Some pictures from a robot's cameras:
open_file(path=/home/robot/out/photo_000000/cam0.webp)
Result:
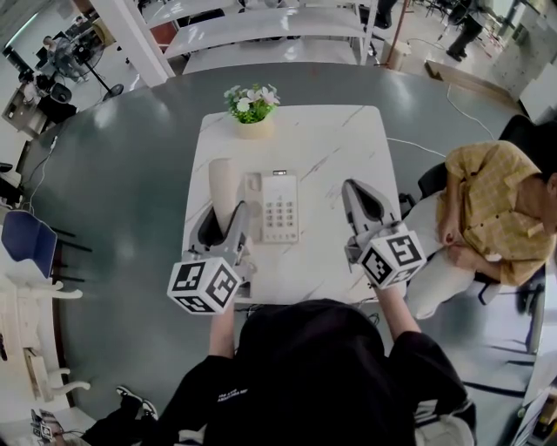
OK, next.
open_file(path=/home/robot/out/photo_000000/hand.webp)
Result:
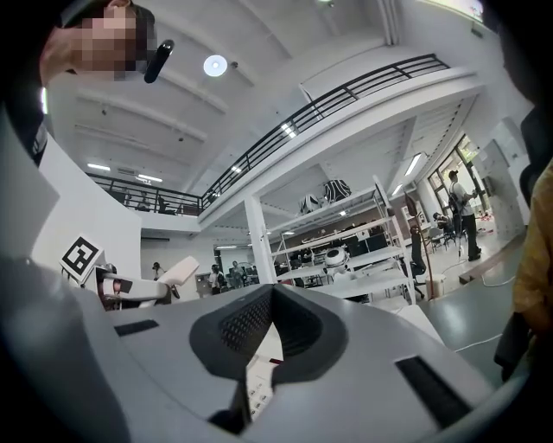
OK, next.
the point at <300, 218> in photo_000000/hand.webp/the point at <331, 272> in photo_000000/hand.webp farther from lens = The point at <300, 218> in photo_000000/hand.webp
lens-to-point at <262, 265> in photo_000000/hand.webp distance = 2.18 meters
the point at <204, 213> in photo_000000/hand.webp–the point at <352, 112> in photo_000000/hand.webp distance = 4.09 meters
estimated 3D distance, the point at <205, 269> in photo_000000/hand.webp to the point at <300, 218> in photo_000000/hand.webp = 4.40 meters
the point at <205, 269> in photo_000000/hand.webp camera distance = 4.45 meters
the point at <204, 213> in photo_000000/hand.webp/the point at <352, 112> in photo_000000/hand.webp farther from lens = The point at <204, 213> in photo_000000/hand.webp
